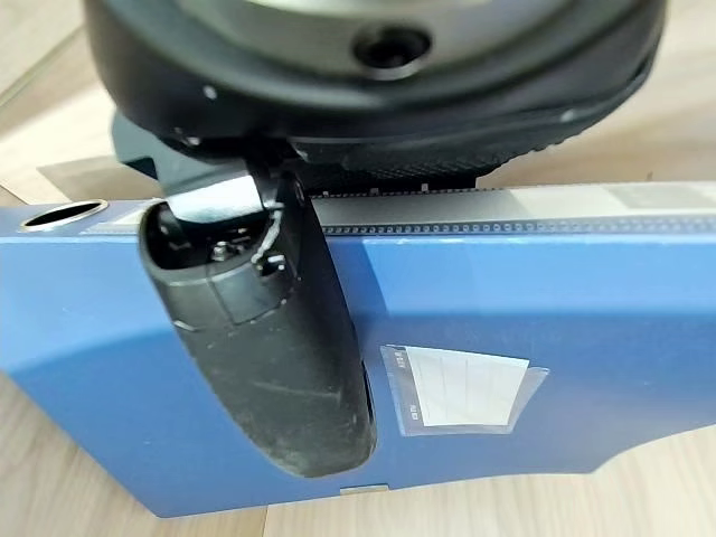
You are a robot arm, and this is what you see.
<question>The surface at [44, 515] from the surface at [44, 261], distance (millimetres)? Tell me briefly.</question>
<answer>About 172 mm, straight-line.</answer>
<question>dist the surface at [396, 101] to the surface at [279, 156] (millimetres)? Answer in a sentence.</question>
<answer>They're about 24 mm apart.</answer>
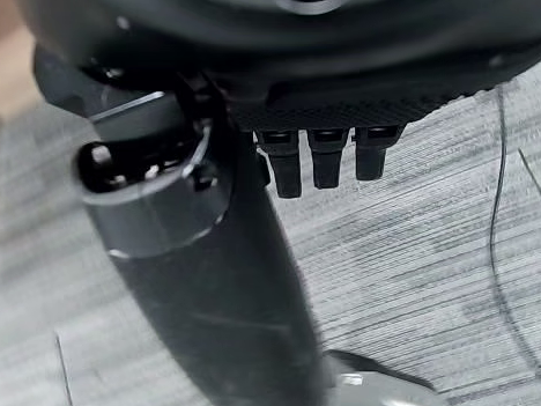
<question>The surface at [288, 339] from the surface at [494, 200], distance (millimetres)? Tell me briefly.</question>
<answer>About 534 mm, straight-line.</answer>
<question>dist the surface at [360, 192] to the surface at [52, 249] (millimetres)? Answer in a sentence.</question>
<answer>They're about 591 mm apart.</answer>
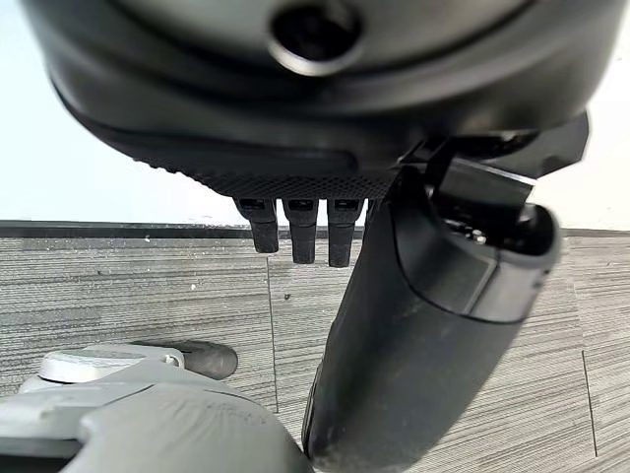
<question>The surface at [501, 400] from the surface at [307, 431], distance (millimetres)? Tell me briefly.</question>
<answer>About 743 mm, straight-line.</answer>
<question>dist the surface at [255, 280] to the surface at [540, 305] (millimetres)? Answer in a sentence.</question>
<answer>They're about 720 mm apart.</answer>
